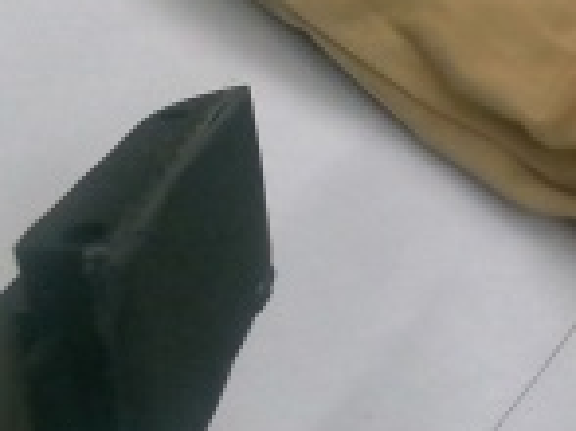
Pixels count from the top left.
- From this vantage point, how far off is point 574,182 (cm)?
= 19.8
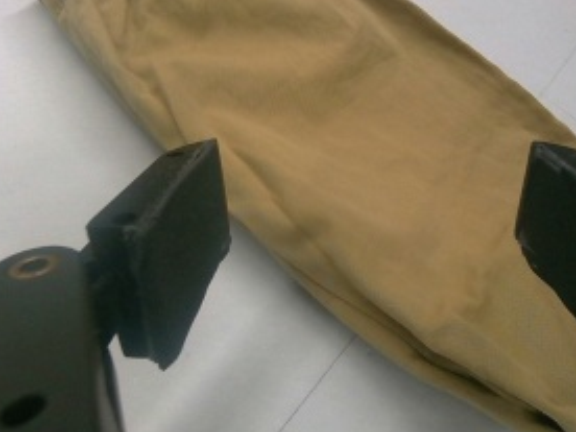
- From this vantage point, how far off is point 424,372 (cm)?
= 15.6
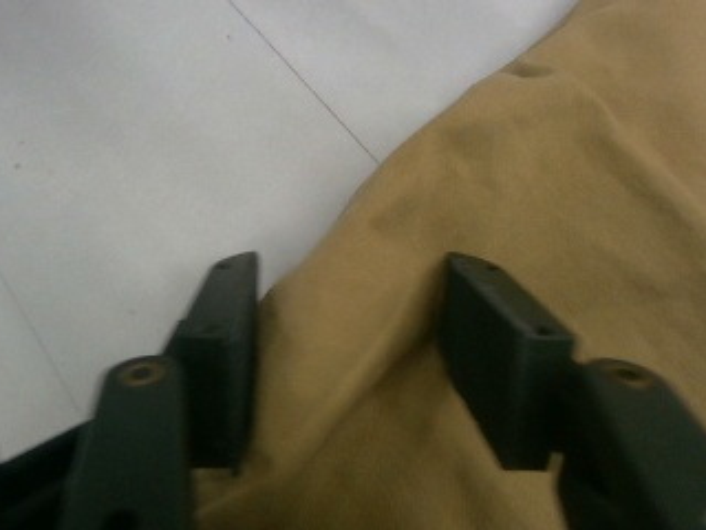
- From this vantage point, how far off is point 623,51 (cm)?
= 12.1
